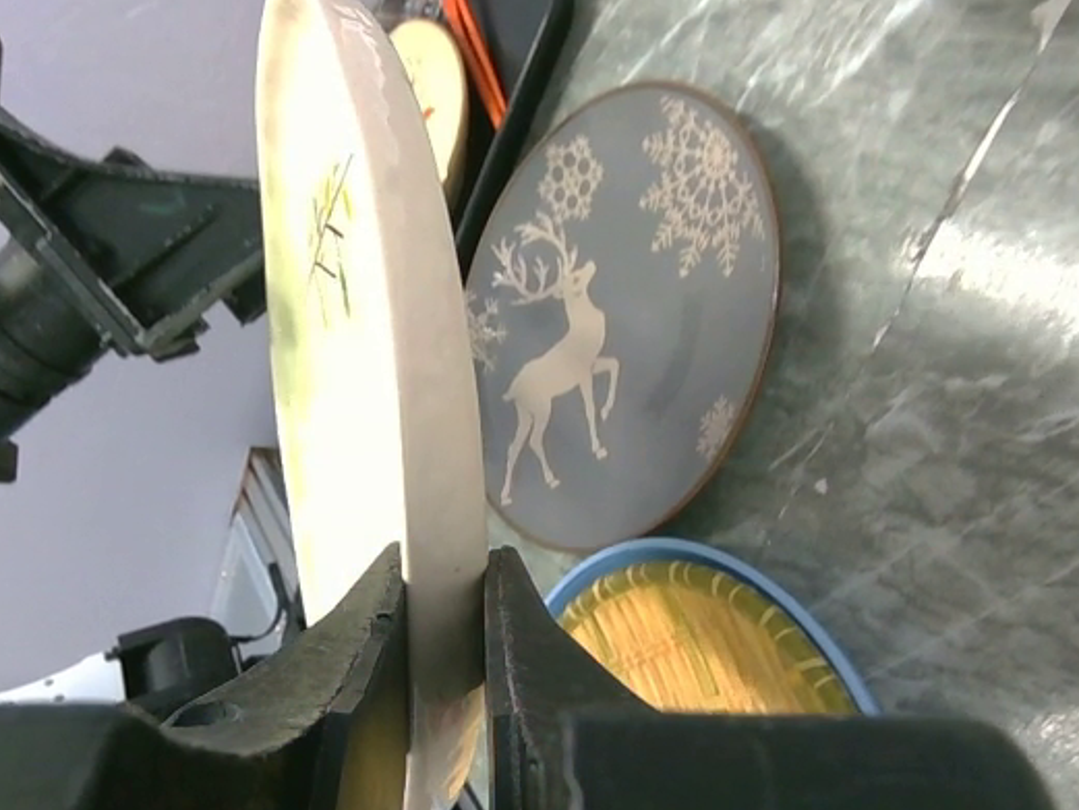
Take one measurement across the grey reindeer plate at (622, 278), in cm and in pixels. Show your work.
Real size ≈ 20.6 cm
Edges: (622, 88), (622, 539)
Size in the image = 539 − 88 = 451 px
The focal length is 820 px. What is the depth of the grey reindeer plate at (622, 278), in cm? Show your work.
Distance from the camera = focal length × real size / size in the image = 820 × 20.6 / 451 = 37.5 cm
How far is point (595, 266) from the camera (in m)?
0.393
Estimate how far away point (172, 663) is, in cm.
51.4
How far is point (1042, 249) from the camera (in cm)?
23.9
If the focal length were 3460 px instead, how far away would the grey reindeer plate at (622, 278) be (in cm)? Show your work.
Distance from the camera = focal length × real size / size in the image = 3460 × 20.6 / 451 = 158.0 cm
